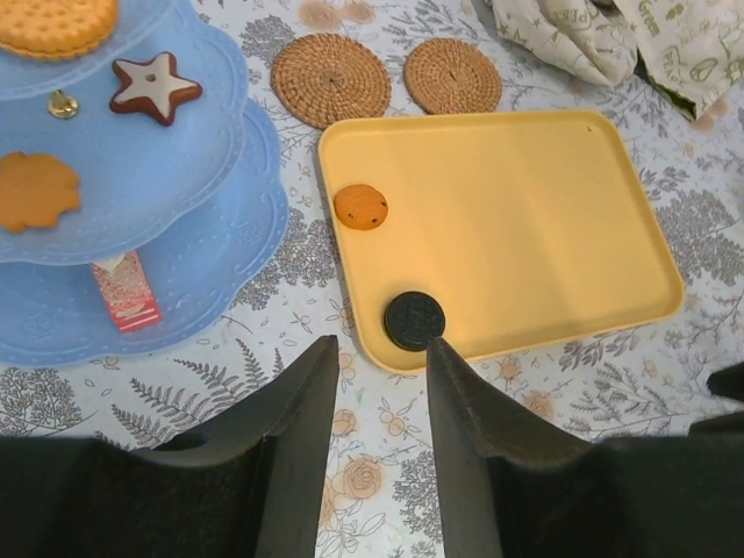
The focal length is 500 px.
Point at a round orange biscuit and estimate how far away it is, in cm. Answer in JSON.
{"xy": [358, 200], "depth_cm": 40.7}
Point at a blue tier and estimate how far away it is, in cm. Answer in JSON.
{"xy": [23, 308], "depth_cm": 32.0}
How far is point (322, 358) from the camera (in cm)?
12.2
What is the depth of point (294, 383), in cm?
10.4
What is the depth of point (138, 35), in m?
0.182
